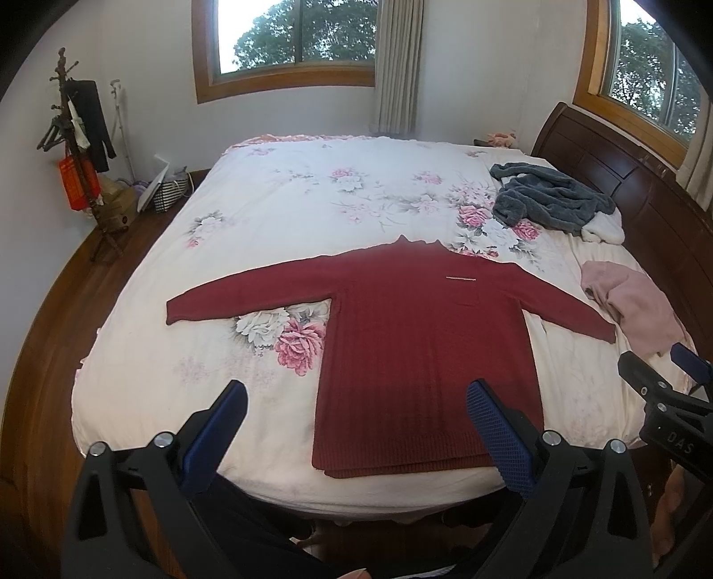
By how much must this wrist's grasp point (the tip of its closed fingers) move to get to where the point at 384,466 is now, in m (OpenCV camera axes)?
(0.047, 0.236, 0.268)

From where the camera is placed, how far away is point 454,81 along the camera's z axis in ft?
4.778

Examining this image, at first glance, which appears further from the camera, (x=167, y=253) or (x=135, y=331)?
(x=167, y=253)

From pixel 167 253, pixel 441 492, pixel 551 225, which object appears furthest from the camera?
pixel 551 225

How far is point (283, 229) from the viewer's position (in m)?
0.826

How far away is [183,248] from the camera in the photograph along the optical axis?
75.4 cm

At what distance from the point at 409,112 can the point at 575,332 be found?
5.886ft

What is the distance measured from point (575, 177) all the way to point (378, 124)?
4.549ft

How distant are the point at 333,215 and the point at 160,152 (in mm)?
2248

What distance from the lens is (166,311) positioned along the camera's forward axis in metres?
0.584

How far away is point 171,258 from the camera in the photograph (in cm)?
72.3

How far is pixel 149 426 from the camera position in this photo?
0.398 metres

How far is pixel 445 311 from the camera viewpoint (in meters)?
0.615

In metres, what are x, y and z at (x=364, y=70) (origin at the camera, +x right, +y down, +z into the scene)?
(0.061, -1.727, 1.482)

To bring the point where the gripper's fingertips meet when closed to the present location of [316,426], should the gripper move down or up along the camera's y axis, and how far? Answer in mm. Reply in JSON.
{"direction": "down", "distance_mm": 176}

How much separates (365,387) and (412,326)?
0.177 metres

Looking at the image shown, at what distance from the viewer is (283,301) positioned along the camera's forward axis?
611 mm

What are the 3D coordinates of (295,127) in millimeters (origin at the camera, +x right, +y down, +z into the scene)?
(-481, -1406, 1822)

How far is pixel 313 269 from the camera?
2.261 ft

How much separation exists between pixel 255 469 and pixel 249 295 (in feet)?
1.274

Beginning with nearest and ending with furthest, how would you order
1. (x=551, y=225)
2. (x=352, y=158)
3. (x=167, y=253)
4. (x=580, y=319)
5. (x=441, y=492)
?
(x=441, y=492), (x=580, y=319), (x=167, y=253), (x=551, y=225), (x=352, y=158)

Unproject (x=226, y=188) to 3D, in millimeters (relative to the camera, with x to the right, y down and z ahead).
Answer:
(-562, -500, 1018)

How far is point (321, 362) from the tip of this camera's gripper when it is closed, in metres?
0.402

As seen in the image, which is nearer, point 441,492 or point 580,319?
point 441,492

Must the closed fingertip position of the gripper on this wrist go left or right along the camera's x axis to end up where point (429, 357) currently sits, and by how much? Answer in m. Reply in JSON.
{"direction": "right", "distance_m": 0.150}

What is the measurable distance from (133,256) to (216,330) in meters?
1.706
